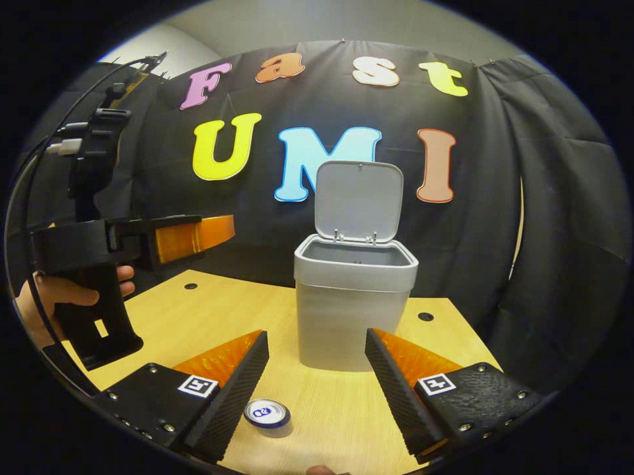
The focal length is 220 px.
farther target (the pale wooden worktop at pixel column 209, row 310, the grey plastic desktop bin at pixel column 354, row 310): the pale wooden worktop
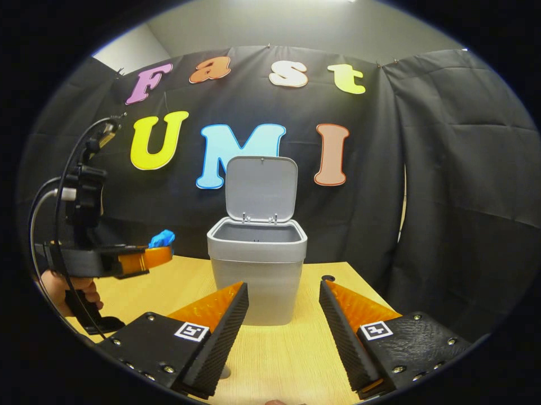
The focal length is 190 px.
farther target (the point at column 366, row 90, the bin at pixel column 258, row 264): the point at column 366, row 90
